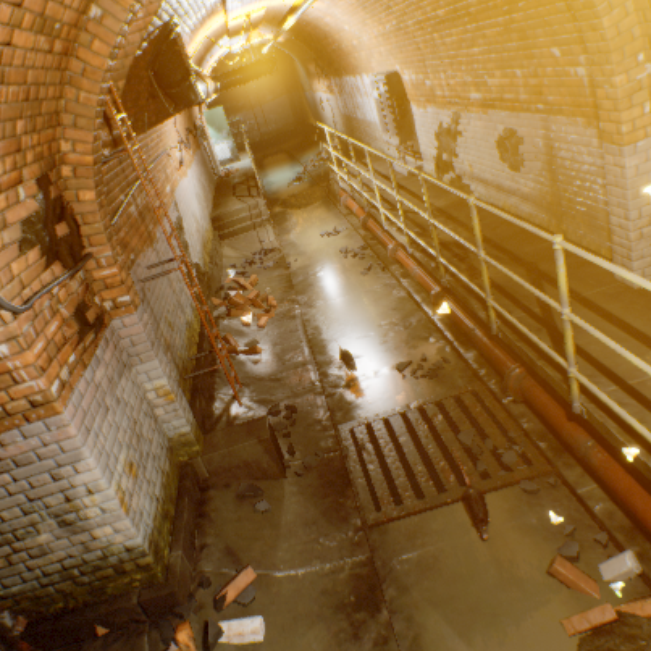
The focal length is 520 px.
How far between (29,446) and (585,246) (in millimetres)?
5528

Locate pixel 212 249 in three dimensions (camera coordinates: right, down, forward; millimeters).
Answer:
(-2497, -1665, 10964)

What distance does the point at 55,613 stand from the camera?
371cm

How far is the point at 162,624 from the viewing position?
11.9 feet

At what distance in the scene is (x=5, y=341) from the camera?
8.85 feet

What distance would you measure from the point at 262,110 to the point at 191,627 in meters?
25.1

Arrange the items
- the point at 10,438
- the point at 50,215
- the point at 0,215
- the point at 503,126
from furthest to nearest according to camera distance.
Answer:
the point at 503,126
the point at 50,215
the point at 10,438
the point at 0,215

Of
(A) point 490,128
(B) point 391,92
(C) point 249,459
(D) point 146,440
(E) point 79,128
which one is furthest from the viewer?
(B) point 391,92

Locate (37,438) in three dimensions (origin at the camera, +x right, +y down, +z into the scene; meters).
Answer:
(-1.78, 0.69, 3.04)

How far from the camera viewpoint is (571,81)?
491 cm

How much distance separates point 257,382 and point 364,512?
252 centimetres

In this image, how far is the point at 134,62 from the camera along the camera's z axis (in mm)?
5302

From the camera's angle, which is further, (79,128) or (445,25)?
(445,25)

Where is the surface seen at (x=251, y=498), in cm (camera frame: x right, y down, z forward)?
(-72, 160, 483)

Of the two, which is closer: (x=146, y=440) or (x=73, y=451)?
(x=73, y=451)

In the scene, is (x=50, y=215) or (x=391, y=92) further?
(x=391, y=92)

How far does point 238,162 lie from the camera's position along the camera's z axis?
19.5 metres

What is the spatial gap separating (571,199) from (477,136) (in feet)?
7.02

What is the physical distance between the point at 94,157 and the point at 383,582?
3.90m

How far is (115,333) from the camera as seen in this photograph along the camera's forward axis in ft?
13.7

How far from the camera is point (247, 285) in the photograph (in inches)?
377

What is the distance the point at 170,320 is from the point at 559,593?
4.51m

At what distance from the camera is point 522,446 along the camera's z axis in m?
4.87
